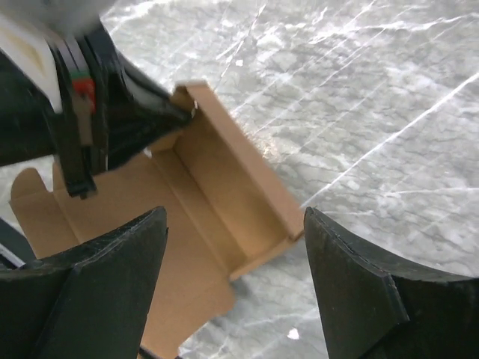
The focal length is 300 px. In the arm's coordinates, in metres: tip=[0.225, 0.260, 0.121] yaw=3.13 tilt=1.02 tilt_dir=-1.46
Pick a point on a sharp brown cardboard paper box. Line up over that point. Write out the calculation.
Sharp brown cardboard paper box: at (233, 216)
Where the gripper would land: (259, 215)
Offset right in the picture ≈ -0.024 m
Offset up in the picture ≈ -0.001 m
Picture right, in the arm's axes = (cos(yaw), sin(yaw)) = (cos(3.13), sin(3.13)) = (-1.000, 0.012)
Picture up, in the arm's axes = (-sin(yaw), cos(yaw)) = (-0.012, -1.000)
Move = offset right × picture right + offset up × picture up = -0.024 × (-1.000, 0.012) + (-0.001) × (-0.012, -1.000) = (0.024, 0.001) m
Goal = tip + move = (0.225, 0.260) + (0.024, 0.001) = (0.249, 0.261) m
Length of the move = √(0.024² + 0.001²) = 0.024 m
Already lined up (within 0.02 m)? 0.024 ≥ 0.02, so no
